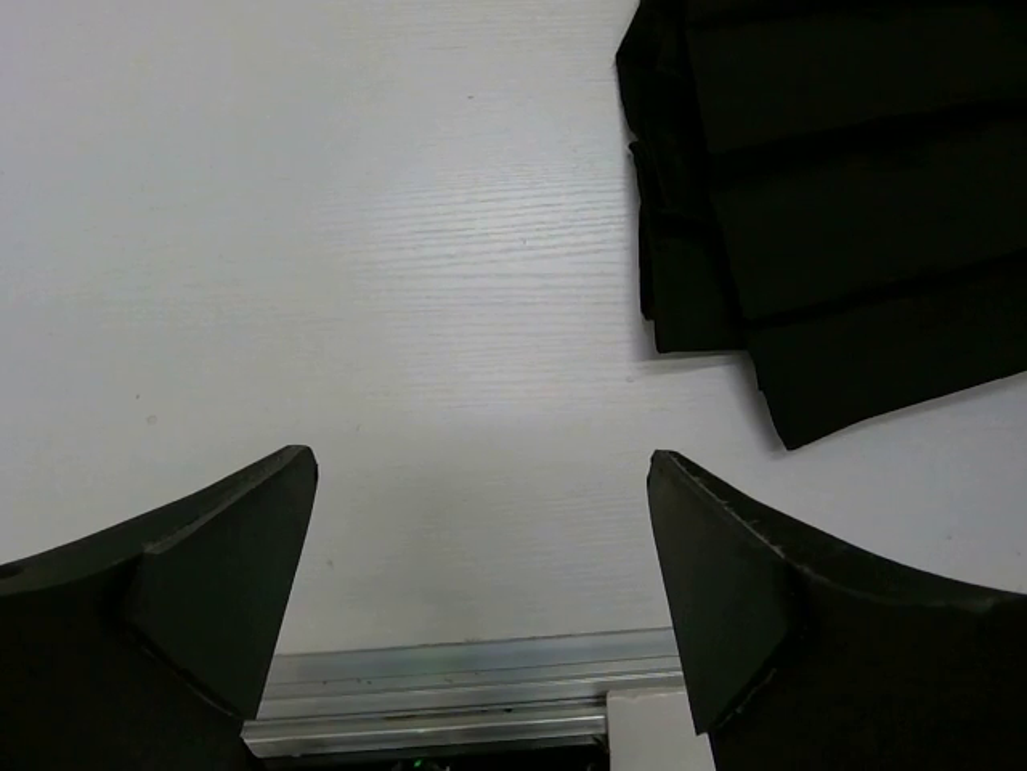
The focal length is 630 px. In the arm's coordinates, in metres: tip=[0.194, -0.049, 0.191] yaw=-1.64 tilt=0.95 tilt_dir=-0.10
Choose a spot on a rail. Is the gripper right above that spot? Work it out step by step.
Rail: pixel (466, 689)
Going straight down, the gripper lands at: (477, 446)
Error right in the picture ≈ -0.005 m
Error up in the picture ≈ -0.128 m
Picture right, in the arm's axes = (cos(yaw), sin(yaw)) = (cos(-1.64), sin(-1.64)) = (-0.069, -0.998)
Picture up, in the arm's axes = (-sin(yaw), cos(yaw)) = (0.998, -0.069)
Move = error right * picture right + error up * picture up = -0.005 * (-0.069, -0.998) + (-0.128) * (0.998, -0.069) = (-0.127, 0.014) m
Goal = tip + move = (0.194, -0.049) + (-0.127, 0.014) = (0.067, -0.035) m
Distance to move = sqrt((-0.127)^2 + 0.014^2) = 0.128 m
Lined up (within 0.02 m)? 0.128 >= 0.02, so no
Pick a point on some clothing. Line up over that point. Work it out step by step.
Clothing: pixel (835, 193)
Going straight down, the gripper lands at: (477, 446)
Error right in the picture ≈ 0.182 m
Error up in the picture ≈ 0.131 m
Picture right, in the arm's axes = (cos(yaw), sin(yaw)) = (cos(-1.64), sin(-1.64)) = (-0.069, -0.998)
Picture up, in the arm's axes = (-sin(yaw), cos(yaw)) = (0.998, -0.069)
Move = error right * picture right + error up * picture up = 0.182 * (-0.069, -0.998) + 0.131 * (0.998, -0.069) = (0.118, -0.191) m
Goal = tip + move = (0.194, -0.049) + (0.118, -0.191) = (0.312, -0.240) m
Distance to move = sqrt(0.118^2 + (-0.191)^2) = 0.225 m
Lined up before the move (within 0.02 m)? 0.225 >= 0.02, so no
